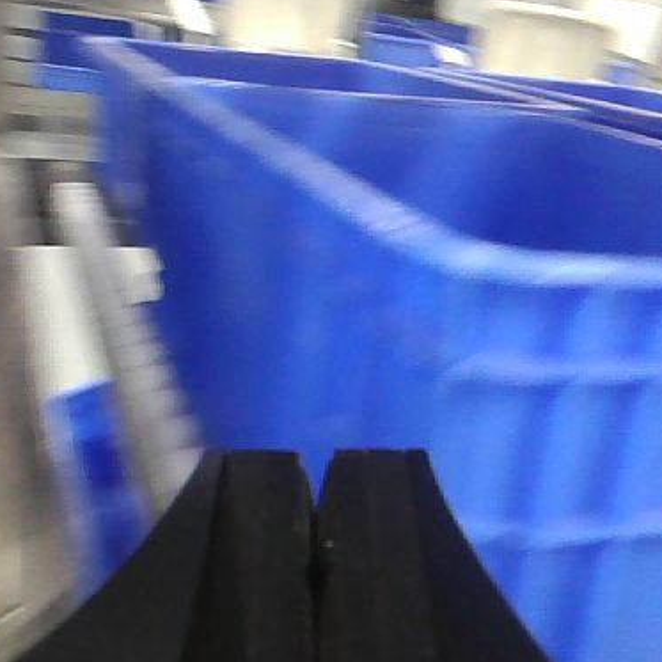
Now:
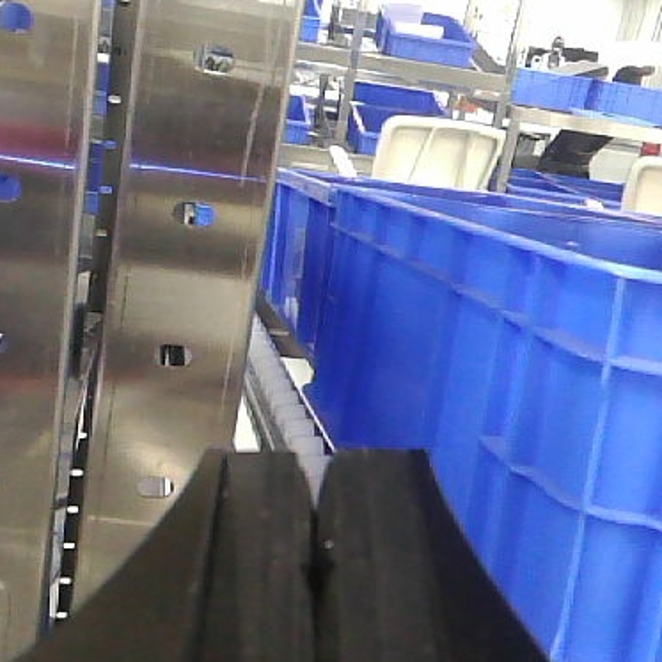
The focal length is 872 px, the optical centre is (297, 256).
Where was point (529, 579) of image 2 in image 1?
hidden
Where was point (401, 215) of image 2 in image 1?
[219, 140]
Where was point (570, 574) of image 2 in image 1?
hidden
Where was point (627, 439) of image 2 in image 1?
[481, 449]
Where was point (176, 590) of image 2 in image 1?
on the gripper
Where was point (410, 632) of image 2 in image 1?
on the gripper
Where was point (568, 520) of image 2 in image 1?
hidden
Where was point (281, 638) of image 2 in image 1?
on the gripper
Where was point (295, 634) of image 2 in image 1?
on the gripper
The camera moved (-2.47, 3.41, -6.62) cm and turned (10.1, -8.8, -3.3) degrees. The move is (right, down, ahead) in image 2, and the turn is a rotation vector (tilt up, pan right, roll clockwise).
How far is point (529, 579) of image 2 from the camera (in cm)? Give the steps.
Match in image 1: hidden, so can't triangulate
Estimated depth ≈ 29.3 cm
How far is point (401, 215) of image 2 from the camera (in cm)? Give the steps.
Match in image 1: (219, 140)
Lens distortion: small
With the camera's turn undone = (219, 140) rotated by (-10.1, 8.8, 3.3) degrees = (356, 294)
Disparity in y = 294 − 215 = 79 px
Pixels from centre = 294 − 256 = 38 px
Depth = (focal length × move down − pixels from centre × move ahead) / disparity = (872 × 3.41 − 38 × (-6.62)) / 79 = (2973.52 − (-251.56)) / 79 = 3225.08 / 79 = 40.8 cm
